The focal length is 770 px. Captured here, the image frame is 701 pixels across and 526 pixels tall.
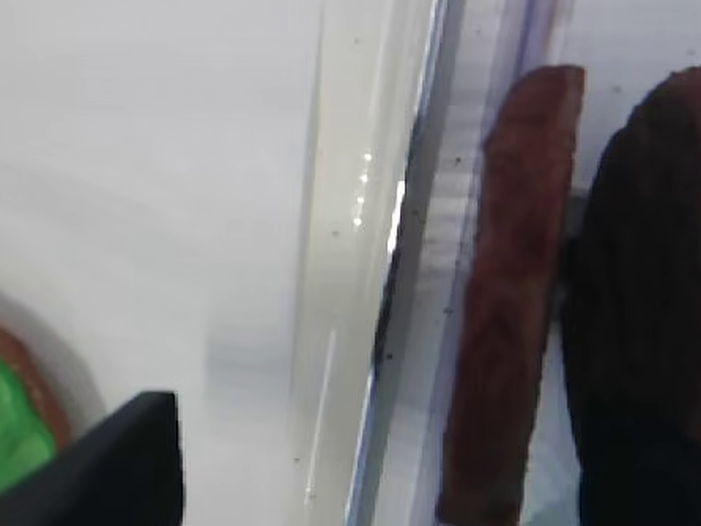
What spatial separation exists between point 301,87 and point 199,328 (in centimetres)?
6.8

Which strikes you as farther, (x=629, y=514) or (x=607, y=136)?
(x=607, y=136)

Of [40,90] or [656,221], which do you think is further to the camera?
[40,90]

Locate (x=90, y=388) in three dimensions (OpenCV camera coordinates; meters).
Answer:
(-0.068, 0.033, 0.206)

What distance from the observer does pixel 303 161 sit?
19.8 cm

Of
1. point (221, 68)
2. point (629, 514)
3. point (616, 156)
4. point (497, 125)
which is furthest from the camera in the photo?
point (221, 68)

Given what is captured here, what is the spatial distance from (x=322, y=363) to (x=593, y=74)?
0.103 m

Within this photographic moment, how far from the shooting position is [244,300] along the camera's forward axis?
203 mm

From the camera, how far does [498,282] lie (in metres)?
0.114

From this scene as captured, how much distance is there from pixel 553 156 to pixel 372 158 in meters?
0.087

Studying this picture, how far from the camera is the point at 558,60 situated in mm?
196

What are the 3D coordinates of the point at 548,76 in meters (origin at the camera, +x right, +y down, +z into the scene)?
(0.034, -0.032, 0.131)

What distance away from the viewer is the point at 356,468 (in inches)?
8.31

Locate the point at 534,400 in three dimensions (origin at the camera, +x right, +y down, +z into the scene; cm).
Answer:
(2.8, 2.1, 11.7)

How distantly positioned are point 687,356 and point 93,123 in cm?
14.9

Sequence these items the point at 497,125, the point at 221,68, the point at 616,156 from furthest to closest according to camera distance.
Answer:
1. the point at 221,68
2. the point at 616,156
3. the point at 497,125

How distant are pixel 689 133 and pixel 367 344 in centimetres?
10.1

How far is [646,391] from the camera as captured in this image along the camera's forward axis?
134 mm

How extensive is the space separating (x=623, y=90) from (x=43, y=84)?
146mm

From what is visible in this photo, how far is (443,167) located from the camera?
0.653 ft

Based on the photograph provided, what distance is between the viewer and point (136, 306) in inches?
7.99

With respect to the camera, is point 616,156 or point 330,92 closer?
point 616,156

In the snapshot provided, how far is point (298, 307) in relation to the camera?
20.3 cm
